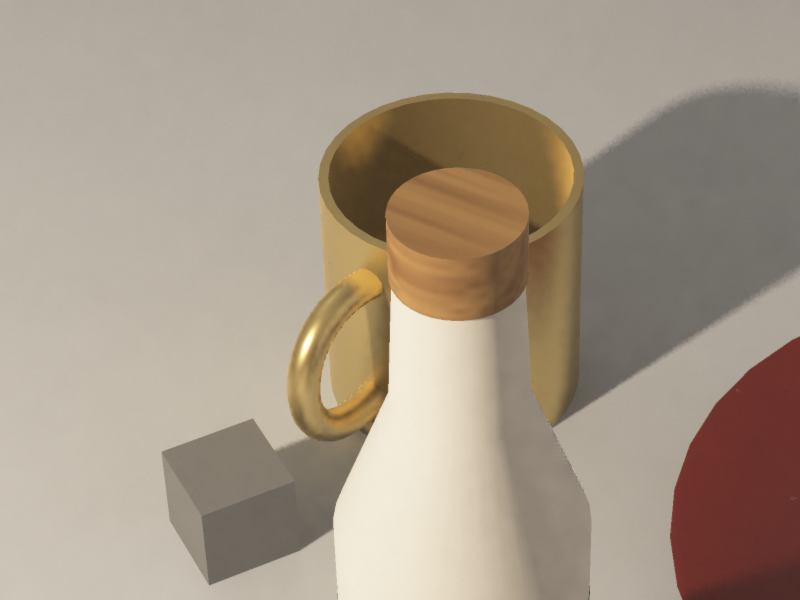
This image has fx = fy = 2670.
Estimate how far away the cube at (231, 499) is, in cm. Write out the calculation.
Actual size ~ 4.2 cm
Edges: (207, 435), (257, 566)
Size in the image = sqrt((257 - 207)**2 + (566 - 435)**2) = 140 px
Depth = focal length * actual size / size in the image = 2670 * 4.2 / 140 = 80.1 cm
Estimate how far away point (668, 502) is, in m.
0.81
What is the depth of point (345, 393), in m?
0.84
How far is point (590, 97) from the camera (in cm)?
96.4
